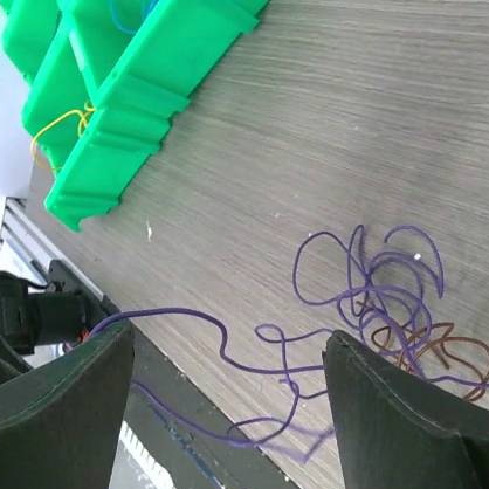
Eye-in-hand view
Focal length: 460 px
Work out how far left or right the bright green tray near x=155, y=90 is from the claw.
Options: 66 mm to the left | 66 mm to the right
66 mm to the left
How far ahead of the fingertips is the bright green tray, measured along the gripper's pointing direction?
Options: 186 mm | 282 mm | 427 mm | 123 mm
282 mm
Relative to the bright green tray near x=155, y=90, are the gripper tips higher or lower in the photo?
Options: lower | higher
lower
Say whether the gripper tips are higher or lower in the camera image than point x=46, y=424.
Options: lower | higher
higher
